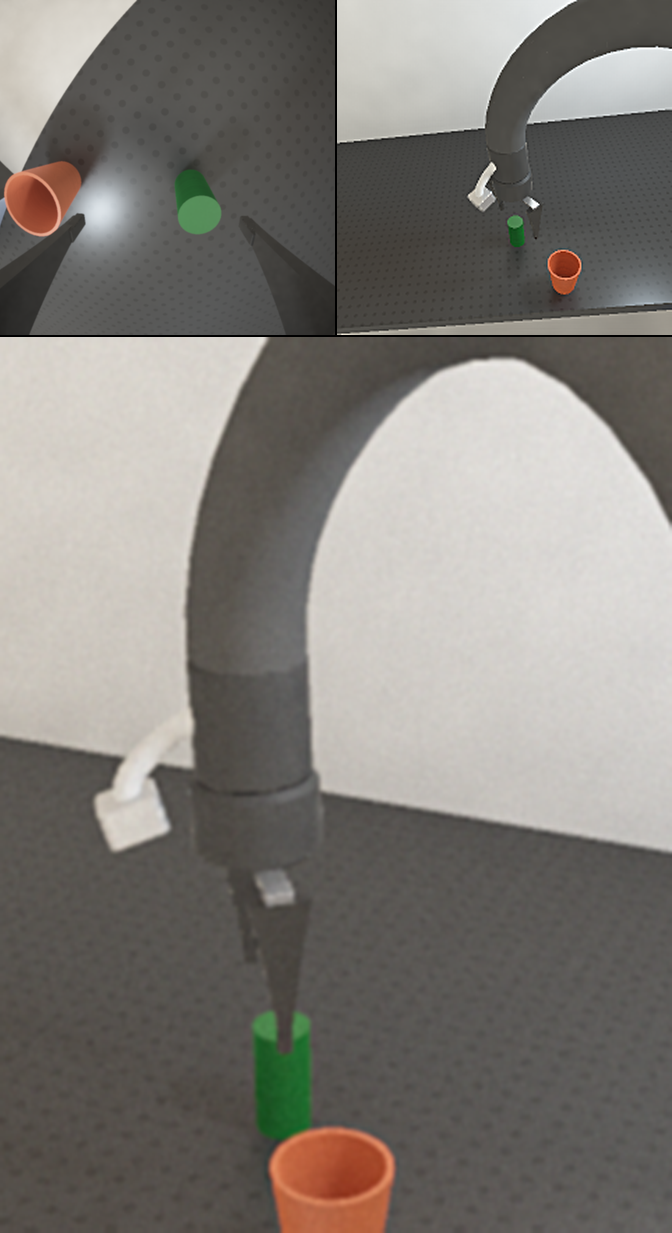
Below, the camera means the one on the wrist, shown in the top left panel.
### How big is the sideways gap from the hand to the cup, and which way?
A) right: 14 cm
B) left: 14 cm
B

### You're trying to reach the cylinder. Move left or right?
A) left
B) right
B

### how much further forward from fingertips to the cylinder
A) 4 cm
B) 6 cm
A

